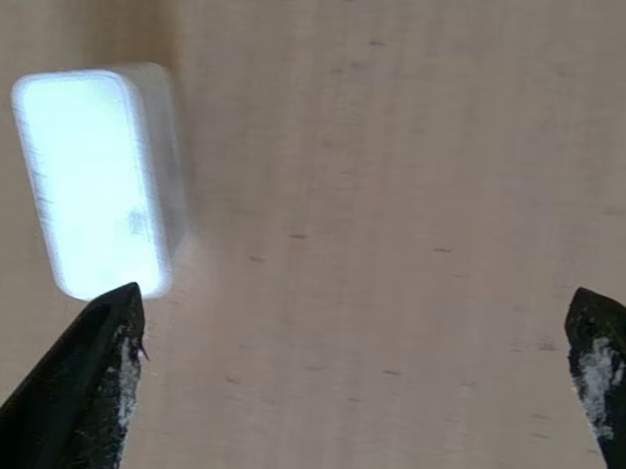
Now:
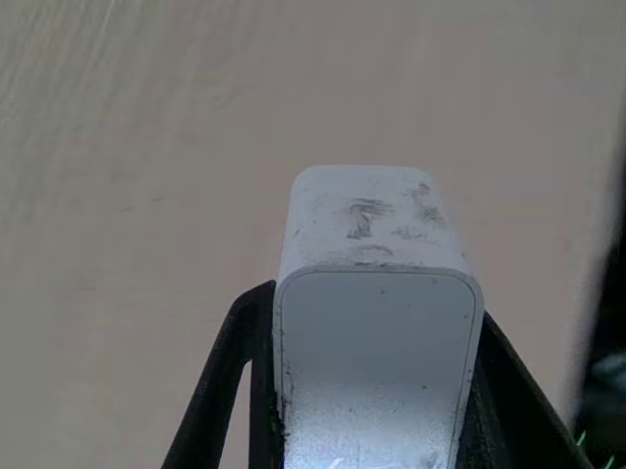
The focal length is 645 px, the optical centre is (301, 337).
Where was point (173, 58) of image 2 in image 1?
[244, 33]
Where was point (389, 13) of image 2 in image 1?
out of view
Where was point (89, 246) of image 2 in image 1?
[186, 328]
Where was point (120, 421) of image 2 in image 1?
out of view
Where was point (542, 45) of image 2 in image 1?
out of view
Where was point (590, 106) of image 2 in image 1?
out of view
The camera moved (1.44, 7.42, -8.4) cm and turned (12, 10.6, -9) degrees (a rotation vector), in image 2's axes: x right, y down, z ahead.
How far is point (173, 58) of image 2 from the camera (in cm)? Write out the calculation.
In image 1: (244, 33)
Lens distortion: small
Without the rotation = (244, 33) rotated by (-12, -10.6, 9) degrees = (166, 166)
Disparity in y = 166 − 58 = 108 px
Pixels from centre = 166 − 337 = -171 px
Depth = (focal length × move down − pixels from centre × move ahead) ÷ disparity = (645 × 7.42 − (-171) × (-8.4)) ÷ 108 = (4785.9 − 1436.4) ÷ 108 = 3349.5 ÷ 108 = 31.0 cm
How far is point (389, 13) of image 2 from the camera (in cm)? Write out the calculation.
In image 1: out of view, so can't triangulate
Depth by eye ≈ 32.5 cm
